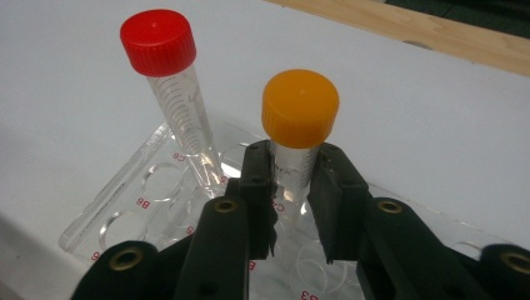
Tell me how far into the scene the orange-capped tube at (300, 94) sits, measured from the camera. Give it in inches.

It's 2.3 inches away.

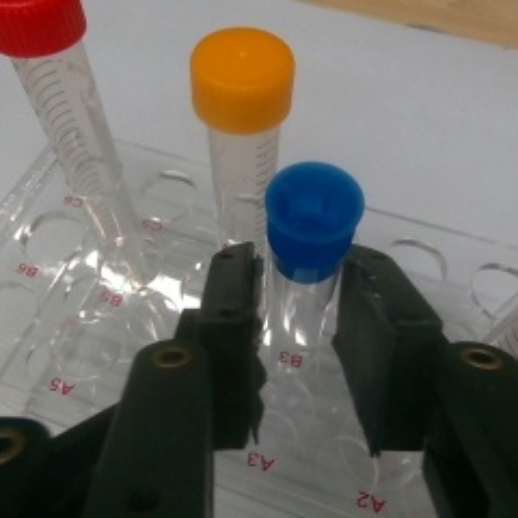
Tell me how far into the scene the orange-capped tube at (240, 63) sits, measured from the camera. Give it in inches.

It's 3.6 inches away.

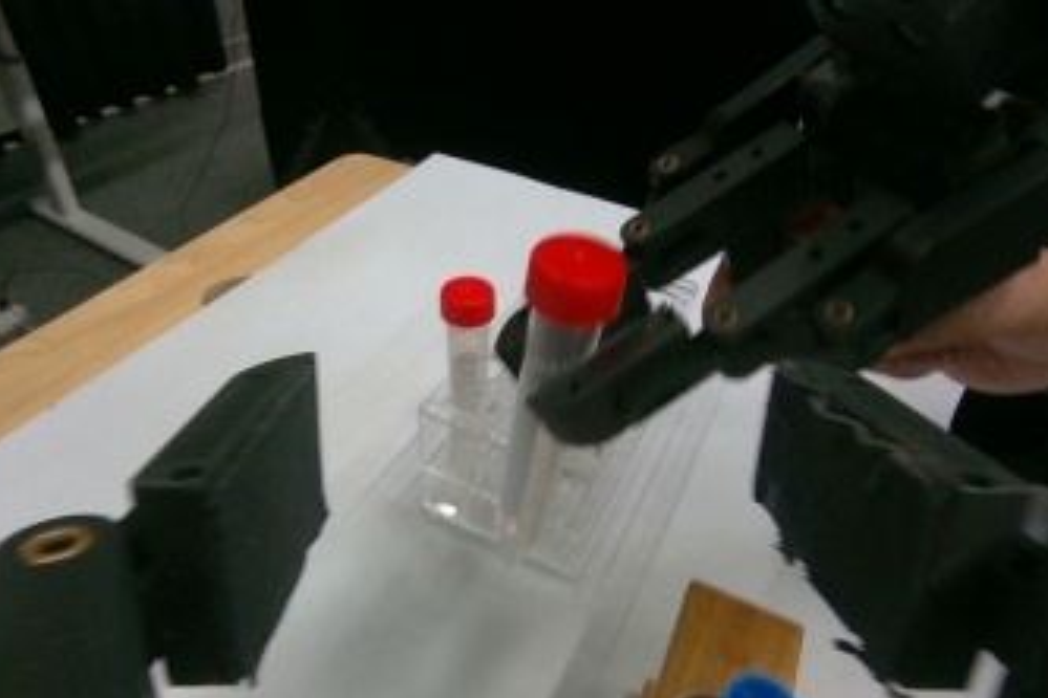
Tell me how far into the scene the red cap at (577, 262) sits, measured from the camera. Give it in inches.

It's 5.7 inches away.

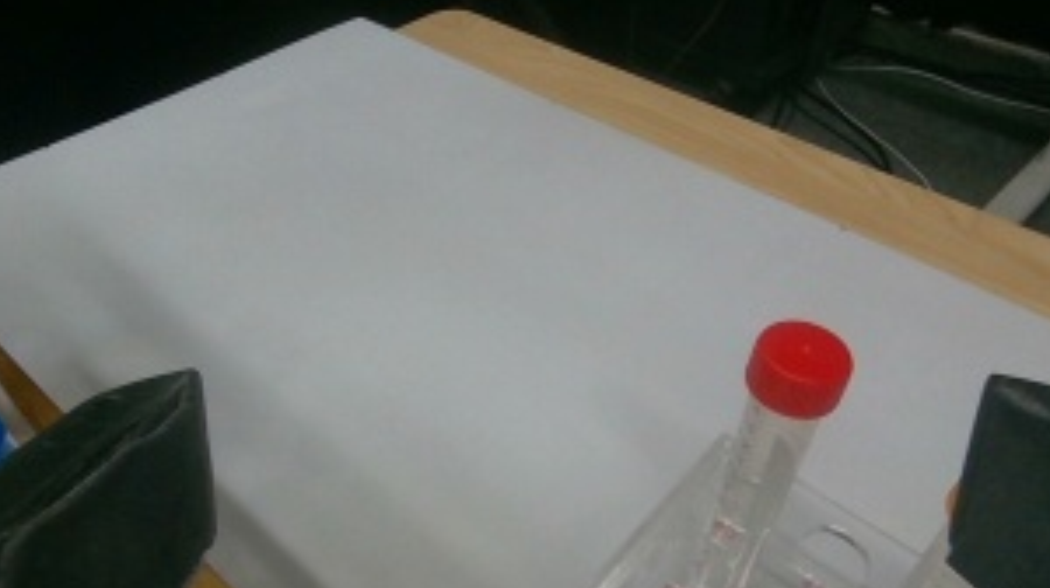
Tell me how far into the scene the red cap sits, measured from the camera. Give it in inches.

It's 6.3 inches away.

